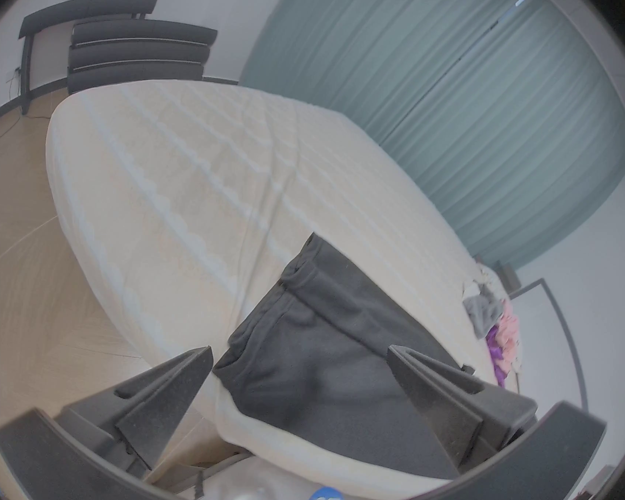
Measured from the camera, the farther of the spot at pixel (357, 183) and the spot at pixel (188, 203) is the spot at pixel (357, 183).
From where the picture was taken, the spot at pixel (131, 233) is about 0.124 m away.
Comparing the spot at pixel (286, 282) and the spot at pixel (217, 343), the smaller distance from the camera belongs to the spot at pixel (217, 343).
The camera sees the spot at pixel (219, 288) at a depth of 0.151 m.
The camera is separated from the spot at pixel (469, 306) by 0.515 m.
